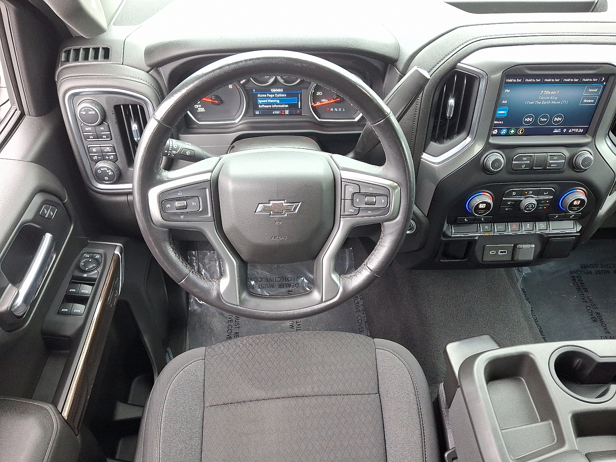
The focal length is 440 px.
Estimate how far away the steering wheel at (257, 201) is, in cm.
63.2
